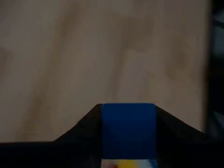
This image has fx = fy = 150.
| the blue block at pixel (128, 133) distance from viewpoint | 7.7cm |
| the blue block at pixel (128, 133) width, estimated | 2.8cm |
